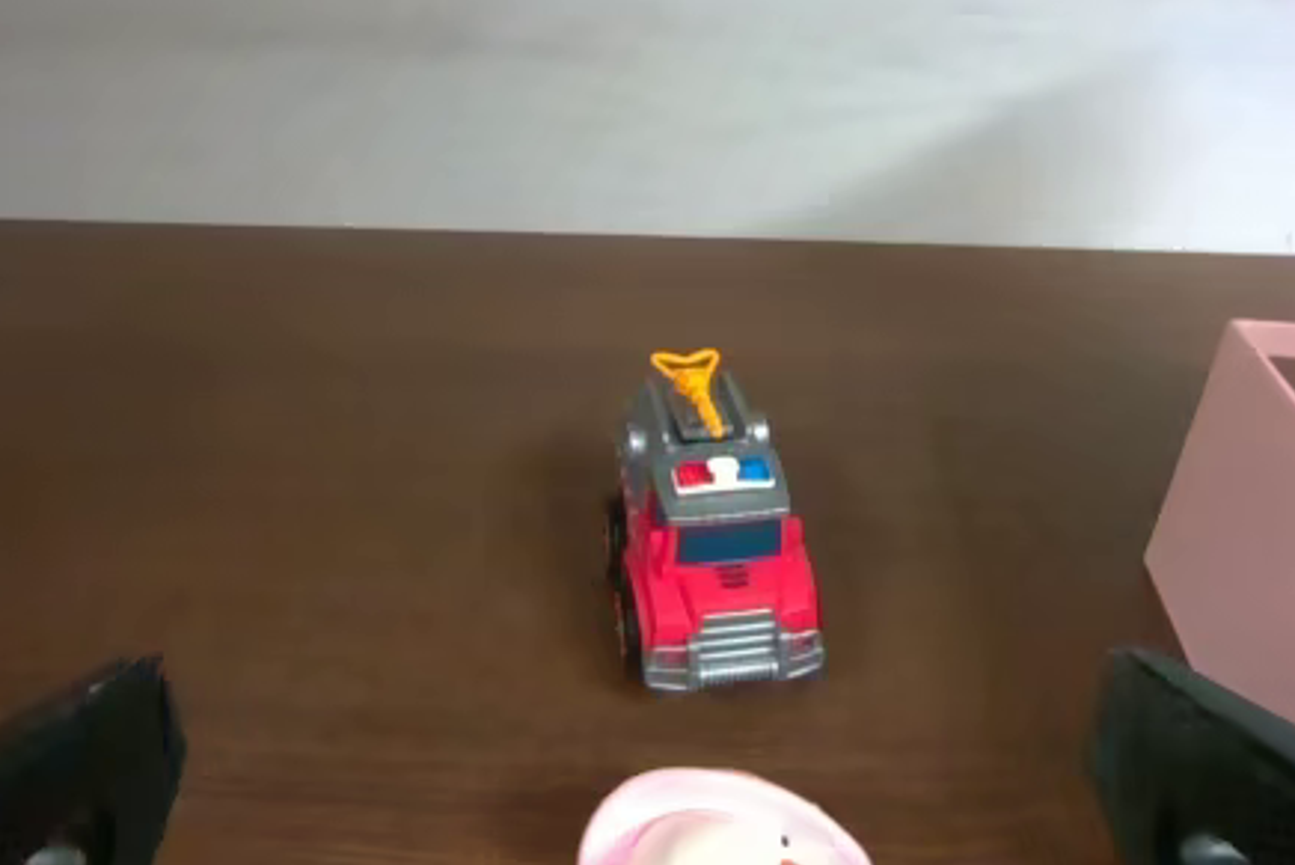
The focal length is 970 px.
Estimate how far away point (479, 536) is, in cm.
37.0
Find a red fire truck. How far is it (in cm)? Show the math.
Location: (708, 563)
Opposite edges: (679, 357), (725, 681)
Size in the image = √((725 - 679)² + (681 - 357)²) = 327 px
Physical size ≈ 10.8 cm
Depth = focal length · physical size / size in the image = 970 · 10.8 / 327 = 32.0 cm
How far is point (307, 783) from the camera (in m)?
0.28
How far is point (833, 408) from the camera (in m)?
0.45
